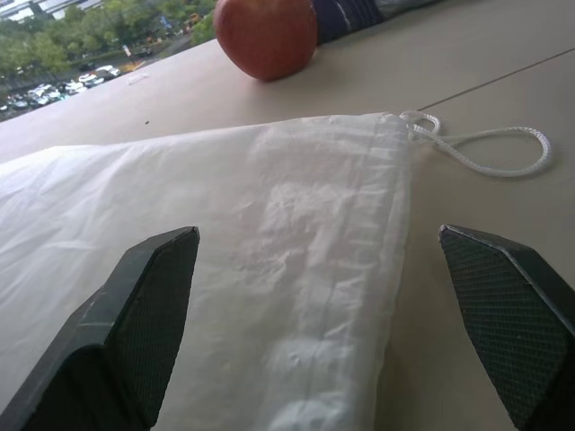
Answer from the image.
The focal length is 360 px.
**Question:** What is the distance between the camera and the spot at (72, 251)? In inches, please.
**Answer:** Close to 6.0in.

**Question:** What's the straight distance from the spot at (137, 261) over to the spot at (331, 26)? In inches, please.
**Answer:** Best guess: 13.7in.

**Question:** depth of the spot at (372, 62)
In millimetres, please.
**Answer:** Somewhere near 294mm.

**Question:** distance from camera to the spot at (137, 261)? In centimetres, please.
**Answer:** Maybe 7.3cm.

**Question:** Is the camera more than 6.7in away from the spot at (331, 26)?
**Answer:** yep

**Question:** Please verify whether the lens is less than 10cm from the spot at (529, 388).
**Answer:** yep

